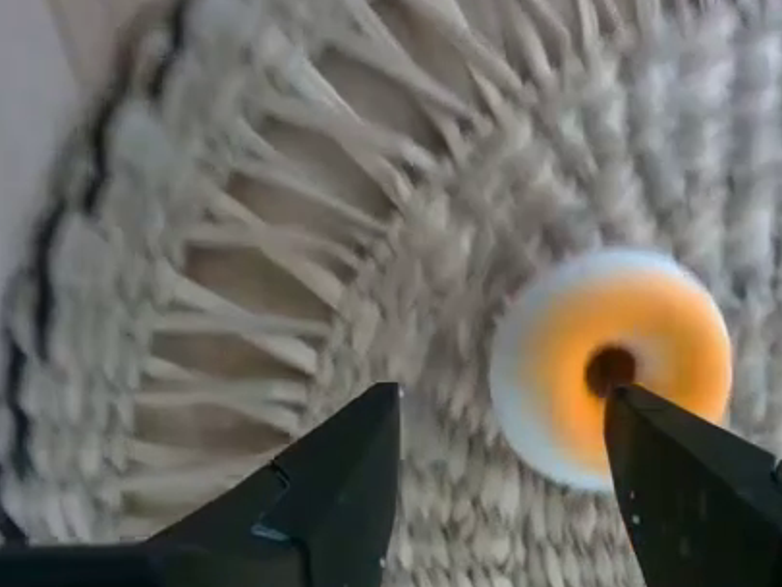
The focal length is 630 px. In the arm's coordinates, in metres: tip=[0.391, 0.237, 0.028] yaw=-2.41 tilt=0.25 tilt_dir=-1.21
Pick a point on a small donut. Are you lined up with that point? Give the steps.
Small donut: pixel (616, 323)
Where the gripper would land: (508, 401)
Gap right in the picture ≈ 0.020 m
Gap up in the picture ≈ 0.014 m
Picture right, in the arm's axes = (cos(yaw), sin(yaw)) = (cos(-2.41), sin(-2.41)) = (-0.744, -0.668)
Picture up, in the arm's axes = (-sin(yaw), cos(yaw)) = (0.668, -0.744)
Move = gap right · picture right + gap up · picture up = 0.020 · (-0.744, -0.668) + 0.014 · (0.668, -0.744) = (-0.006, -0.024) m
New position = tip + move = (0.391, 0.237) + (-0.006, -0.024) = (0.385, 0.213) m
Length of the move = √((-0.006)² + (-0.024)²) = 0.025 m
Lined up (within 0.02 m)? 0.025 ≥ 0.02, so no
